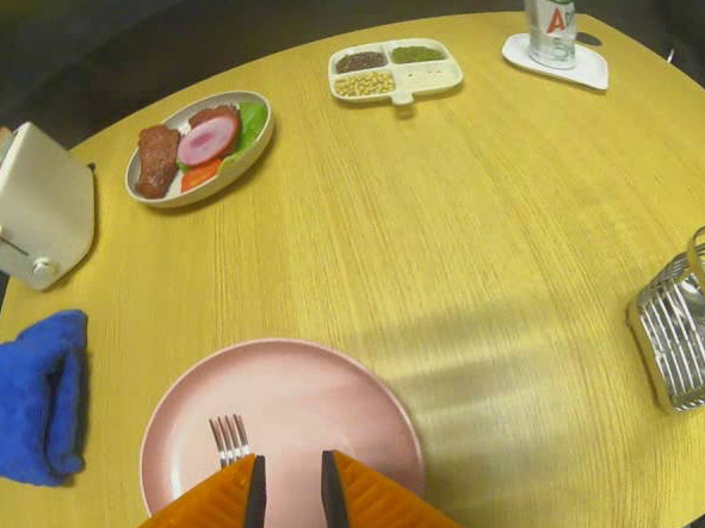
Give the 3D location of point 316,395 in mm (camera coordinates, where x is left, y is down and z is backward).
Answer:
(21, 93, -230)

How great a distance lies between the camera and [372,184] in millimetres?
340

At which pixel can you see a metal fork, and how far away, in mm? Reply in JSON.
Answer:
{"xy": [230, 439], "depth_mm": 223}

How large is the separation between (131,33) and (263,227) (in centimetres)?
52.7

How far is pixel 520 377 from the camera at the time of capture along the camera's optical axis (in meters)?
0.21

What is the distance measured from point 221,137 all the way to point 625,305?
16.60 inches

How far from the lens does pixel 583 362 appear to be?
210 millimetres

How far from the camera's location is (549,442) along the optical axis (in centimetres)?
18.7

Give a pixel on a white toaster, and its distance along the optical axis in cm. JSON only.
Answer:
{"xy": [25, 207], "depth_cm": 29.6}

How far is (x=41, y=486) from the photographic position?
222 mm

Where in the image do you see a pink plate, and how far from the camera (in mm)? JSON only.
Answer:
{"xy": [294, 404], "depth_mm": 230}

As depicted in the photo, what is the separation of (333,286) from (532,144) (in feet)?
0.81

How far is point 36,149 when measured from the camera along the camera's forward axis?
353 mm

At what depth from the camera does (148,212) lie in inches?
15.77

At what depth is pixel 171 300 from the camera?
313 millimetres

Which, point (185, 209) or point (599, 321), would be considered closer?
point (599, 321)

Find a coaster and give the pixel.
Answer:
(591,72)

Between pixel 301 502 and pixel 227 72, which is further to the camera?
pixel 227 72

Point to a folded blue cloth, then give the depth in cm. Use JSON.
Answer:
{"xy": [31, 398], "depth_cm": 21.8}

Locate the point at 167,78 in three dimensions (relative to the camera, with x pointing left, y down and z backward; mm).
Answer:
(316, -406, -584)

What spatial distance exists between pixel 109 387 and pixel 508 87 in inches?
21.91

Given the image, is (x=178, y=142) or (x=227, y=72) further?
(x=227, y=72)
